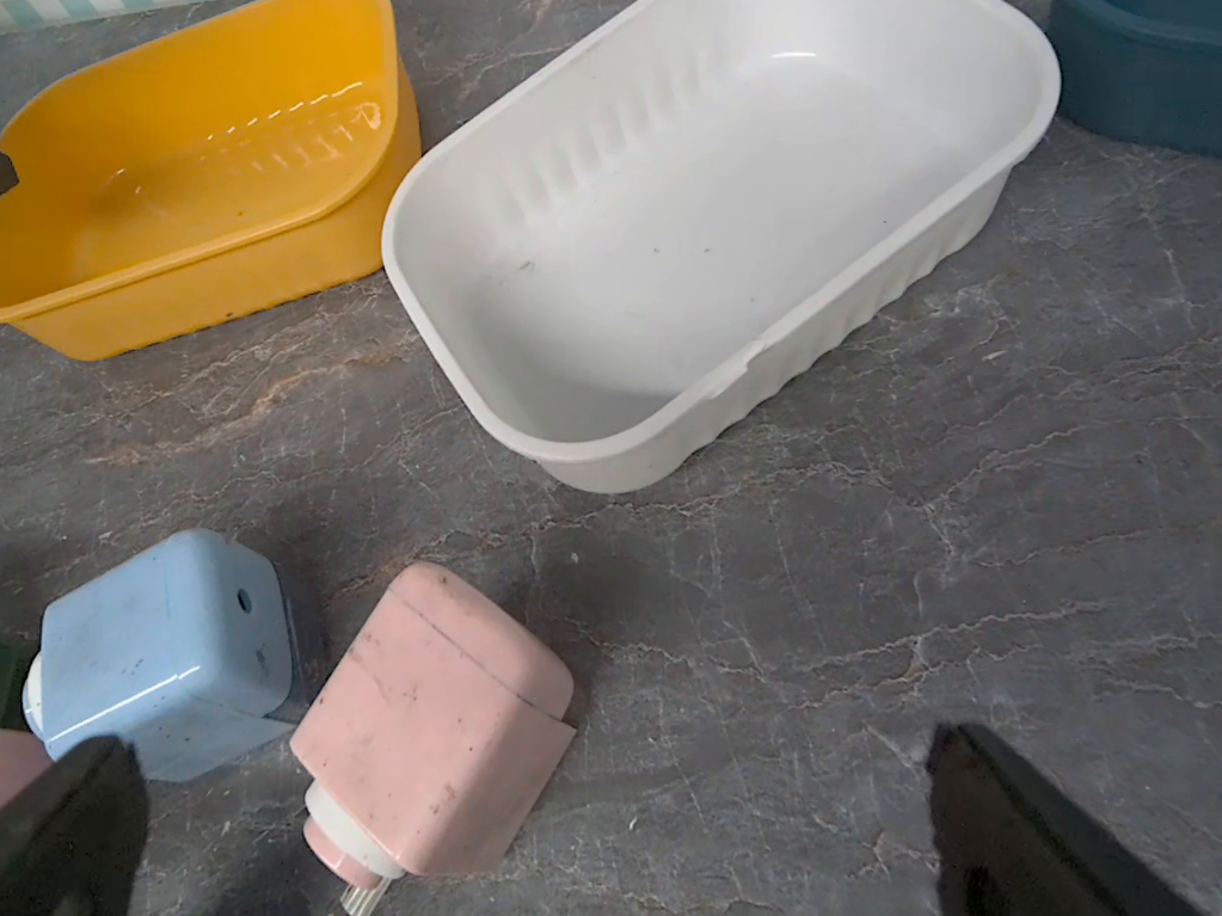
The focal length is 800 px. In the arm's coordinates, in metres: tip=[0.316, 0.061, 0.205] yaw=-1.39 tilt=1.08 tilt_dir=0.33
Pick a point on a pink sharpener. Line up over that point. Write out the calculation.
Pink sharpener: pixel (431, 719)
Spot straight below the gripper: (697, 883)
Offset right in the picture ≈ -0.061 m
Offset up in the picture ≈ 0.033 m
Picture right, in the arm's axes = (cos(yaw), sin(yaw)) = (cos(-1.39), sin(-1.39)) = (0.180, -0.984)
Picture up, in the arm's axes = (-sin(yaw), cos(yaw)) = (0.984, 0.180)
Move = offset right × picture right + offset up × picture up = -0.061 × (0.180, -0.984) + 0.033 × (0.984, 0.180) = (0.021, 0.066) m
Target = tip + move = (0.316, 0.061) + (0.021, 0.066) = (0.337, 0.127) m
Distance to move = √(0.021² + 0.066²) = 0.069 m
Lined up already (within 0.02 m)? 0.069 ≥ 0.02, so no
